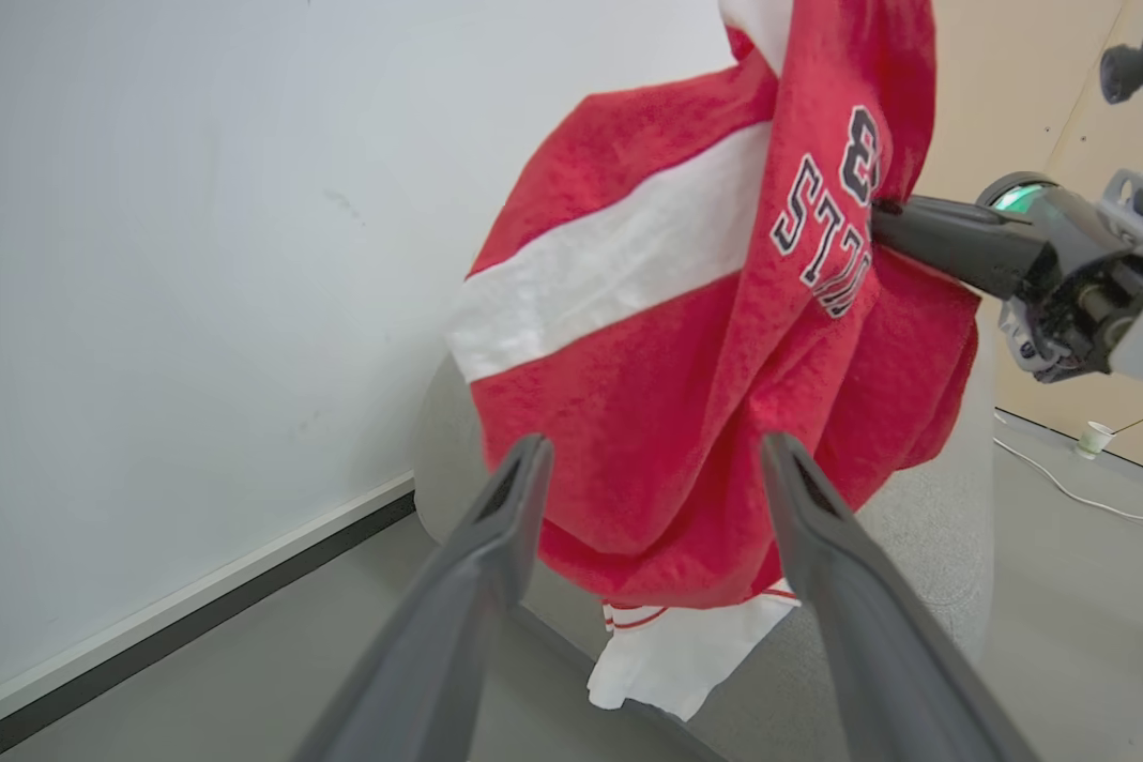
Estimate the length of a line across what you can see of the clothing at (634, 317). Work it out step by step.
Physical size ≈ 18.3 cm
Edge pixels: (451, 347), (924, 271)
Apparent size = √((924 - 451)² + (347 - 271)²) = 479 px
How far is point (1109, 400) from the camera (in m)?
1.422
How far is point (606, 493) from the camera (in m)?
0.192
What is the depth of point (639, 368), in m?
0.177
